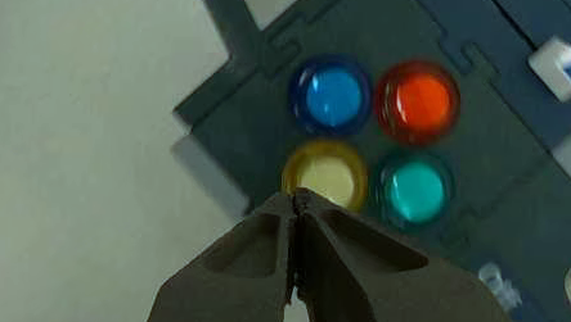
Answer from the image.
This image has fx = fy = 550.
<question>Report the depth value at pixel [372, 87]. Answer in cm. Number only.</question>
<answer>21.0</answer>
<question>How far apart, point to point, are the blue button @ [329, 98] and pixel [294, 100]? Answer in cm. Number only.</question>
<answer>1.3</answer>
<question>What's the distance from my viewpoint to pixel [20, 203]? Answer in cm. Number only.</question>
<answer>30.1</answer>
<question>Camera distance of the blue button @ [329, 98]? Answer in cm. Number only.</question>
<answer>20.2</answer>
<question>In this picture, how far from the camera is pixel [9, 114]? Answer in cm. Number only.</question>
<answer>29.5</answer>
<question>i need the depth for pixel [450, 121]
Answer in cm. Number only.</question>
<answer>20.9</answer>
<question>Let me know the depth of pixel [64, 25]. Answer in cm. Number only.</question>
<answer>28.9</answer>
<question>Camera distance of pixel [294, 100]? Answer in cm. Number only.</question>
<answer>20.6</answer>
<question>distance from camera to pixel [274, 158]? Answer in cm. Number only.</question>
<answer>21.3</answer>
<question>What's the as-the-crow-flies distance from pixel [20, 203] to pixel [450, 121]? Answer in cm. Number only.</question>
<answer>23.2</answer>
